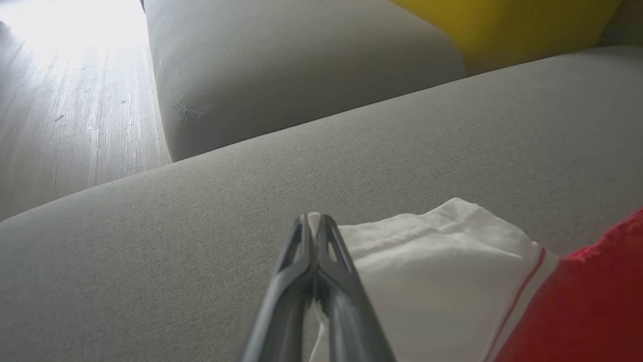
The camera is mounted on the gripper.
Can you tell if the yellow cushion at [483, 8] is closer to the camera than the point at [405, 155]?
No.
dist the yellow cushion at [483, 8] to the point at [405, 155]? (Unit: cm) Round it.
Around 46 cm, point to point.
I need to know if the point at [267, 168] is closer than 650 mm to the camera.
Yes.
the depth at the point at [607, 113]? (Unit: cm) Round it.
It's about 32 cm away.
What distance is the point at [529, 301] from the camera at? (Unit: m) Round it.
0.17 m or so.
